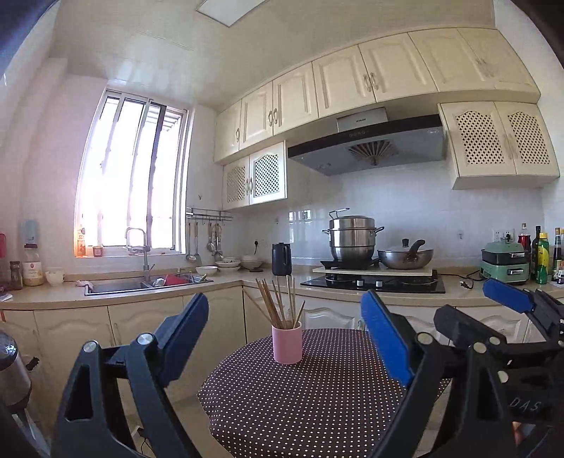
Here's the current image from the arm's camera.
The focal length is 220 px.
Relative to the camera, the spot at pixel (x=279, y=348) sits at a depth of 52 cm.
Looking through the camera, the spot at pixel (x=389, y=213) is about 134 cm away.
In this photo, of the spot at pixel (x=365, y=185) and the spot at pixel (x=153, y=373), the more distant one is the spot at pixel (x=365, y=185).
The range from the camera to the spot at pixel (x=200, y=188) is 178 cm.
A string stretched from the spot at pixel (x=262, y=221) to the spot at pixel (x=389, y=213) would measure 118 cm.
